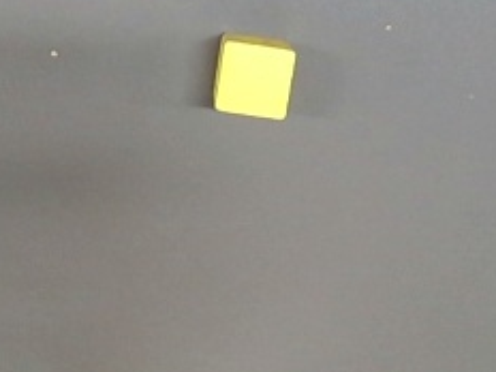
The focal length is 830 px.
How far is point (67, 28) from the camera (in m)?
0.619
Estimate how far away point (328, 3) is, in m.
0.609
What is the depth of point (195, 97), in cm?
62.7
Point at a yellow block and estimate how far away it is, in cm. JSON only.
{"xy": [255, 73], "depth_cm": 57.3}
